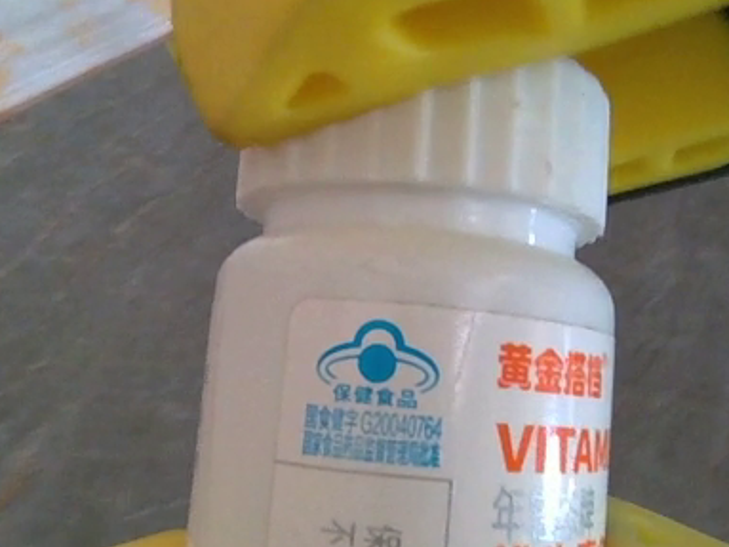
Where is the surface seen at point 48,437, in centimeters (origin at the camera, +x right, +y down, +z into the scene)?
(-14.1, 7.3, 33.4)

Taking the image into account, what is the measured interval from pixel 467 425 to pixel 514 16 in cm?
3.5

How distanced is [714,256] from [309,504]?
388mm

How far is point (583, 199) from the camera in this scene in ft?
0.244

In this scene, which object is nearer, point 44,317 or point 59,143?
point 44,317

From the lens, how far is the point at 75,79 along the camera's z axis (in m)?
0.537

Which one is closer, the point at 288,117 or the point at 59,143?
the point at 288,117

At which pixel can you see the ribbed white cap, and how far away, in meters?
[434, 149], 0.069 meters

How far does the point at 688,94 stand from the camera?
0.321ft

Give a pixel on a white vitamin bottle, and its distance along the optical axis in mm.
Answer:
(406, 445), 64 mm

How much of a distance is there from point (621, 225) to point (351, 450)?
384 millimetres

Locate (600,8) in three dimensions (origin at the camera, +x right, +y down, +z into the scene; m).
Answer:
(0.020, -0.022, 0.061)

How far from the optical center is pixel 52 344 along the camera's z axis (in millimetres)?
371

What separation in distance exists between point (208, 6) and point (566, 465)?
0.173 ft

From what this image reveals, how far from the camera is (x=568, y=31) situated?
63mm

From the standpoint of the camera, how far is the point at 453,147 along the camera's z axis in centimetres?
6.9

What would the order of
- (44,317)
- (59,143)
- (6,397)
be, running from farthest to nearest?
(59,143) → (44,317) → (6,397)

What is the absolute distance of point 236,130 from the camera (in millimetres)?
72

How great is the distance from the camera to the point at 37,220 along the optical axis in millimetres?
435
